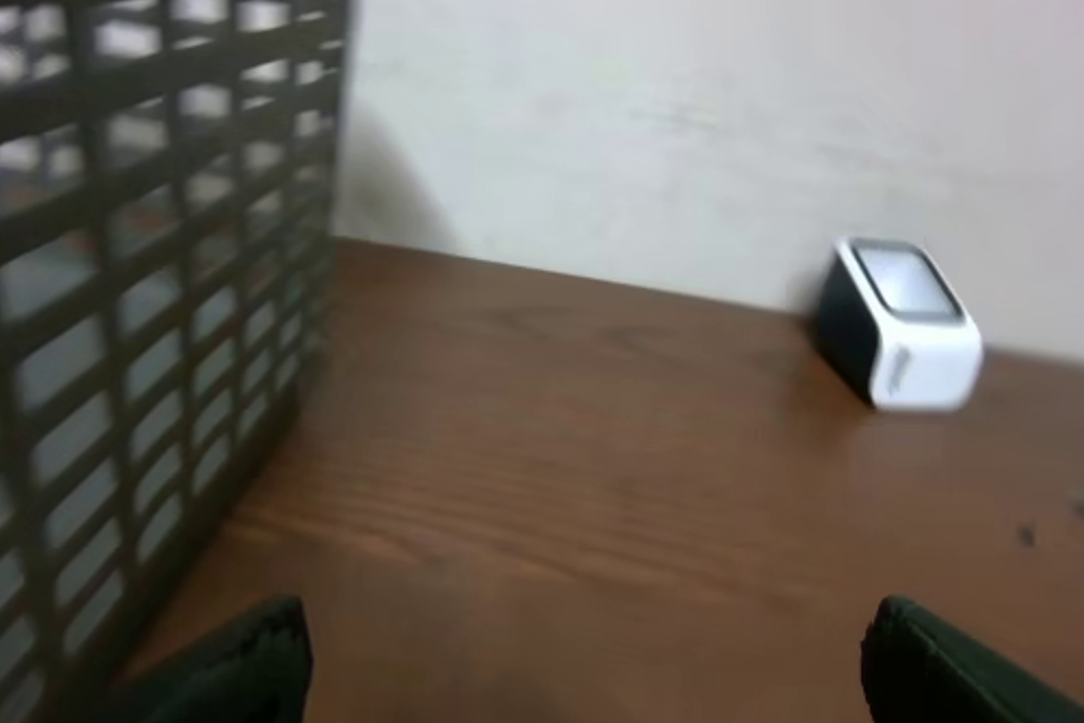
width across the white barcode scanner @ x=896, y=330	115 millimeters.
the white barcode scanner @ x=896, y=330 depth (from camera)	488 millimeters.
